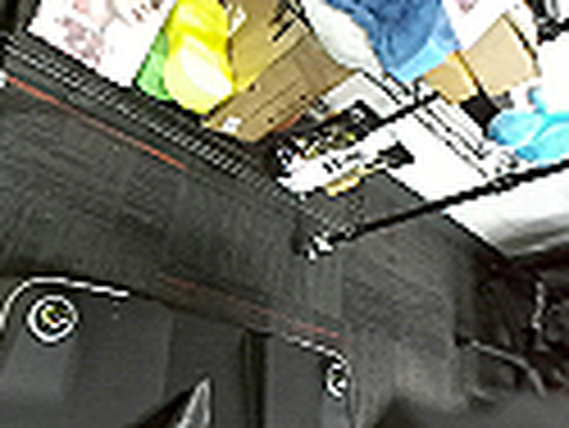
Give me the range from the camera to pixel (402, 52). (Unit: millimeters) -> Roughly 501 mm.
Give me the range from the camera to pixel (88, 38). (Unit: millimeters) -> Roughly 670 mm.
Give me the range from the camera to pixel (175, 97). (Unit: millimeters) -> Roughly 756 mm.
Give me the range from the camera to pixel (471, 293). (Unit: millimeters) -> Roughly 1979 mm.
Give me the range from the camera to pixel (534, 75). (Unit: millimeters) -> Roughly 715 mm.
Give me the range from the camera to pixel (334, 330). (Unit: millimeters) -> Roughly 1264 mm.
